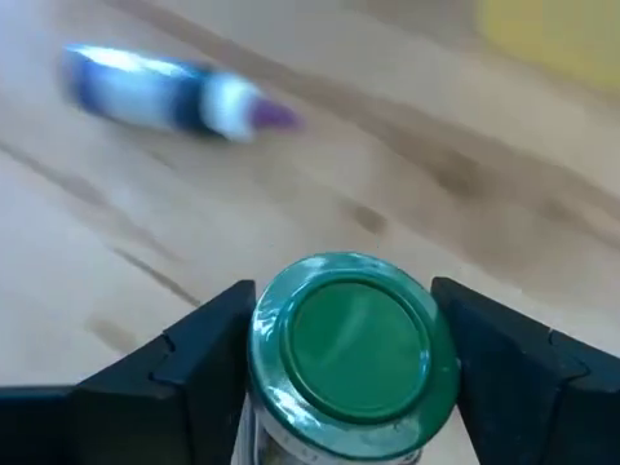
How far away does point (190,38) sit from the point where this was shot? The picture puts point (190,38) at a depth of 241 millimetres.
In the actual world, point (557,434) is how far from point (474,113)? A string stretched from point (557,434) to point (474,113) would measure 171 millimetres.
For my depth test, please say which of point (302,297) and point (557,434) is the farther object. Checking point (302,297) against point (557,434), the farther from the camera turns out to be point (302,297).
